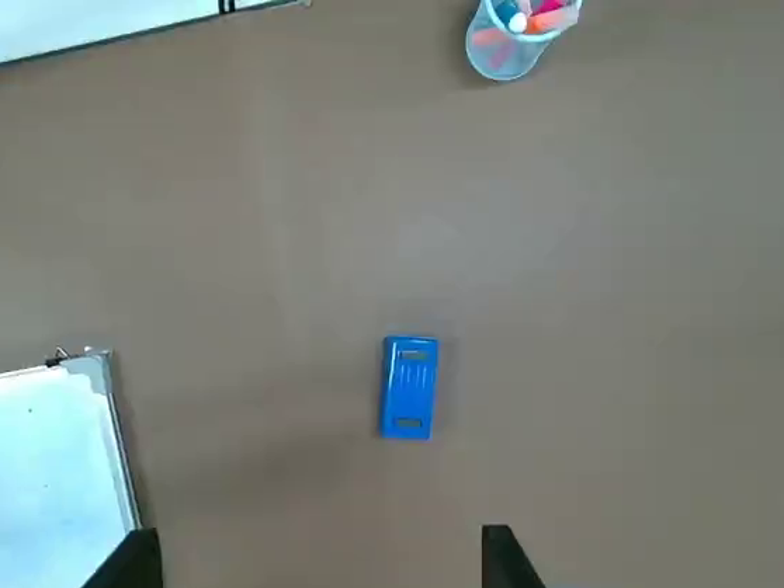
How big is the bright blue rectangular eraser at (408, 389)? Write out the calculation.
True span ≈ 10.7 cm
Endpoints: (406, 438), (411, 337)
Span in pixels = √((411 - 406)² + (438 - 337)²) = 101 px
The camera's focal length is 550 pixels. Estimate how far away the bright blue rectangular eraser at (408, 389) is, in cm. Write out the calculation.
Depth = focal length · true span / span in pixels = 550 · 10.7 / 101 = 58.3 cm
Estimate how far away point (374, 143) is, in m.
0.585
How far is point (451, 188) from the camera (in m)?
0.587
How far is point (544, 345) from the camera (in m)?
0.597
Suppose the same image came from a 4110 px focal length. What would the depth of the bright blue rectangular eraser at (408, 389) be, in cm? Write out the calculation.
Depth = focal length · true span / span in pixels = 4110 · 10.7 / 101 = 435.4 cm
